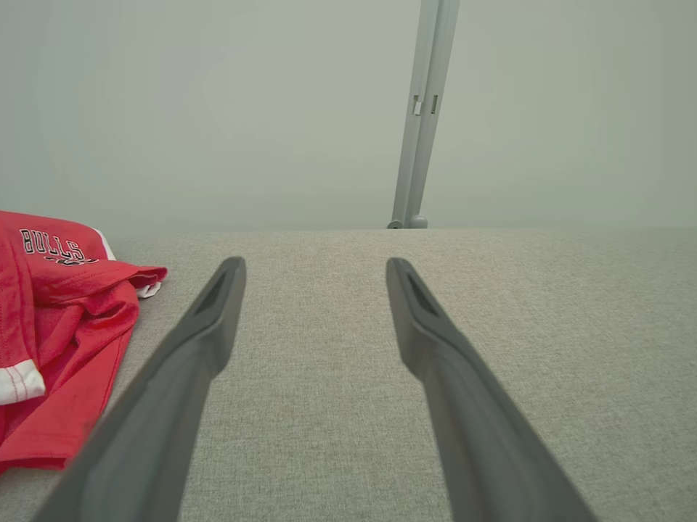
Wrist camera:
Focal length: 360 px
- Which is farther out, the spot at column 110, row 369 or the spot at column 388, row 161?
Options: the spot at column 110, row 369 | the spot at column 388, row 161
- the spot at column 388, row 161
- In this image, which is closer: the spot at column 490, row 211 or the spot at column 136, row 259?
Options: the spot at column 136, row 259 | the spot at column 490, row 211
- the spot at column 136, row 259
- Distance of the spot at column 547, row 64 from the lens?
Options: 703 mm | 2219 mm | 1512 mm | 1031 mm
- 703 mm
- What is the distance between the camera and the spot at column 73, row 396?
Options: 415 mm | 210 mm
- 210 mm
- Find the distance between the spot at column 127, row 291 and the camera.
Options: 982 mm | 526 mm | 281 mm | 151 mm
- 281 mm
